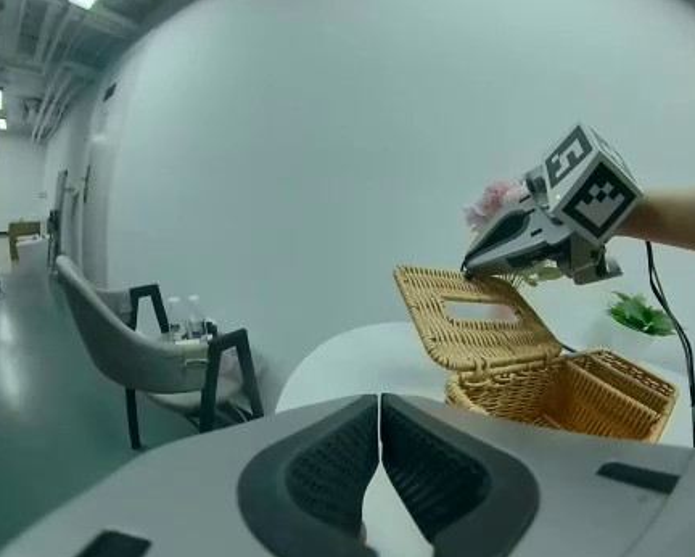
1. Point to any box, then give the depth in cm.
(573, 391), 20.1 cm
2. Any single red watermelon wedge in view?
Nope.
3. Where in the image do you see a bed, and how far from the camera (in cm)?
I don't see any bed in this image.
